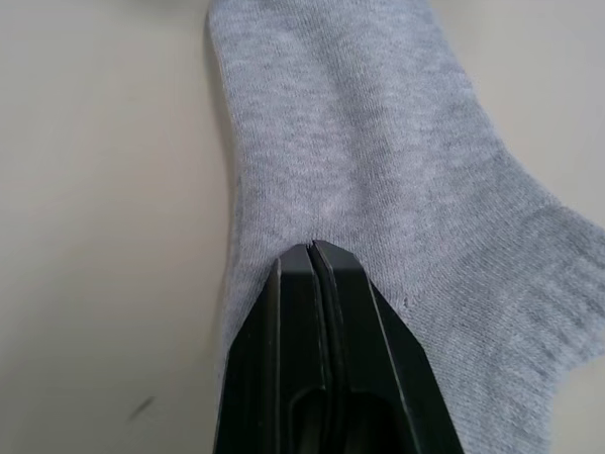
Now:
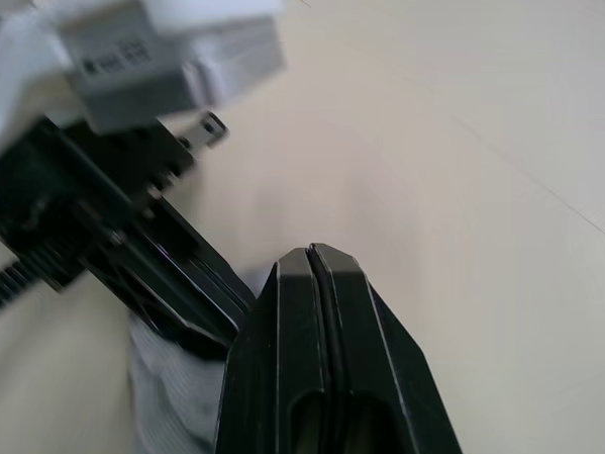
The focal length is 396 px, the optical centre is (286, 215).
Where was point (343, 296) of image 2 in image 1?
on the gripper
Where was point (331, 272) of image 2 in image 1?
on the gripper
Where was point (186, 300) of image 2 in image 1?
moved
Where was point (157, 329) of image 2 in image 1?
moved
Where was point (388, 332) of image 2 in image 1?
on the gripper
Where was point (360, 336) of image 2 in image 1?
on the gripper
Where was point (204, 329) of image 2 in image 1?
moved
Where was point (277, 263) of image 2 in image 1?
on the gripper
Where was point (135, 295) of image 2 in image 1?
moved
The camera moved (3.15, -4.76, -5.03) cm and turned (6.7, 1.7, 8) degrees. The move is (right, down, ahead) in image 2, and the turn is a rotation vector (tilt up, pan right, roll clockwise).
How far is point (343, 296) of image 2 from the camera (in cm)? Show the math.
Same point in image 1: it moves with the camera, so can't triangulate
Depth ~ 6.9 cm
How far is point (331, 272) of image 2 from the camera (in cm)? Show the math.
Same point in image 1: it moves with the camera, so can't triangulate
Depth ~ 7.4 cm
